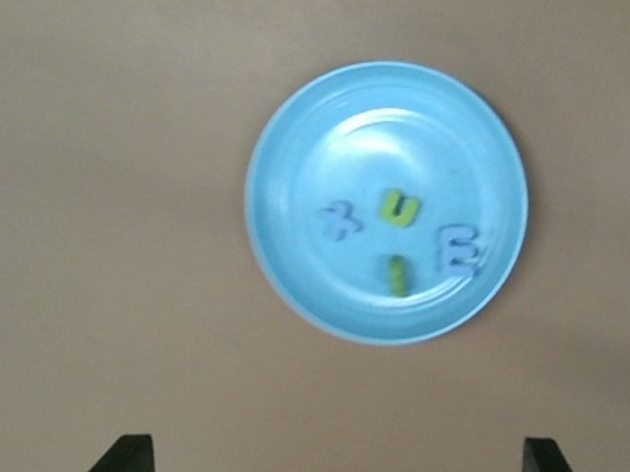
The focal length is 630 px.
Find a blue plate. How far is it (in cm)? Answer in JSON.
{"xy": [389, 178], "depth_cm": 45.4}
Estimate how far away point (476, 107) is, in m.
0.42
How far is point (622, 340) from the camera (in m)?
0.45
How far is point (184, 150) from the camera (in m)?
0.49
